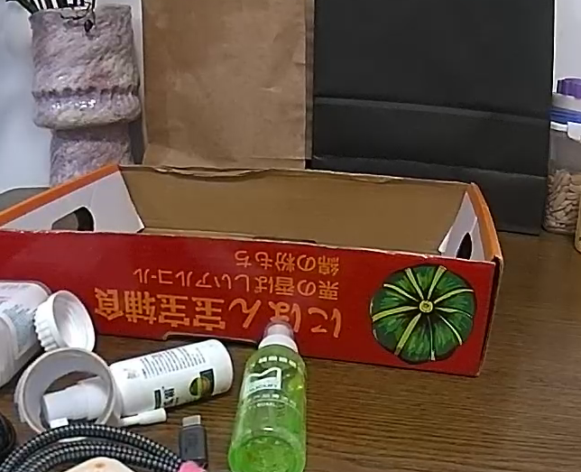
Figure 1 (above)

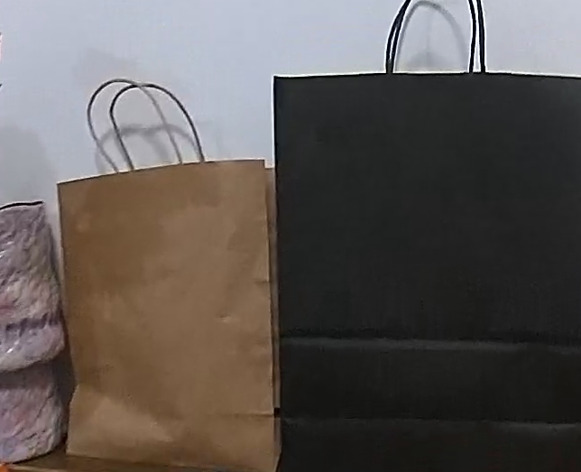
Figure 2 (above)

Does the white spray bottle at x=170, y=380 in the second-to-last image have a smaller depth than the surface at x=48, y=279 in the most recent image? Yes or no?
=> Yes.
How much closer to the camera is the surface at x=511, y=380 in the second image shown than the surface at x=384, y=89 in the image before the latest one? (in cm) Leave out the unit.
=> 21.8
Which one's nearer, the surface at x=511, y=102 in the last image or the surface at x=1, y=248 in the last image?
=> surface at x=511, y=102 in the last image
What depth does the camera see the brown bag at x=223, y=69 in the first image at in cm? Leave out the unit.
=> 77.2
